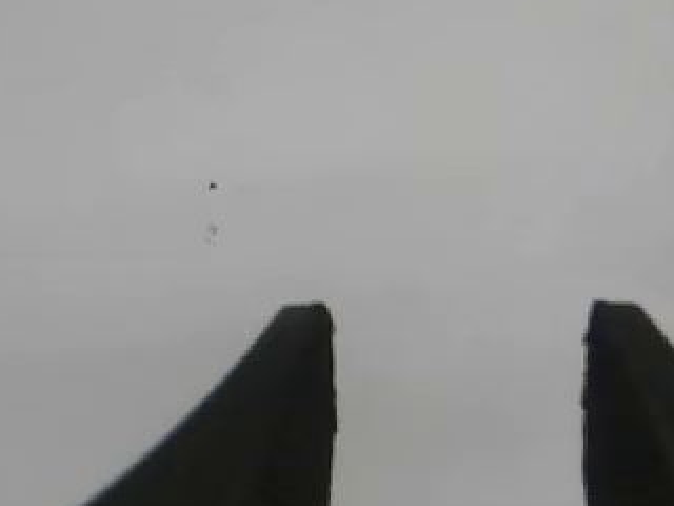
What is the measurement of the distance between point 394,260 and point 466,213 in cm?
3.1

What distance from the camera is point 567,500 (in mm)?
337

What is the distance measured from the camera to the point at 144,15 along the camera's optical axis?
47.9cm

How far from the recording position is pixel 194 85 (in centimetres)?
45.3

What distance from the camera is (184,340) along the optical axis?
1.298 ft

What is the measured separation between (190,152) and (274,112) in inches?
1.43

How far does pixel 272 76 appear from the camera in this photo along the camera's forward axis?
448 millimetres

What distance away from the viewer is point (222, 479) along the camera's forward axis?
0.088 meters

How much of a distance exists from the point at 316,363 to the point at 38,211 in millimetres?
346

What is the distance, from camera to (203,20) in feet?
1.546

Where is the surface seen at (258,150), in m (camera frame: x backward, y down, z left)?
(-0.430, -0.040, 0.031)

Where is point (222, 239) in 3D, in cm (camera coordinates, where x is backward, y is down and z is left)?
(-41.2, -0.5, 4.2)

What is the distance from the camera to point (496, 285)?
14.89 inches

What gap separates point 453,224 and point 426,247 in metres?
0.013

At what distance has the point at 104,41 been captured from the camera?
47.5cm

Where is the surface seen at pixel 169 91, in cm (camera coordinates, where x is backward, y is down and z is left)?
(-45.4, -6.7, 6.8)

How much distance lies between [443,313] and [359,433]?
0.049 m

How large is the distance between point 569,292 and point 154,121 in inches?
7.22
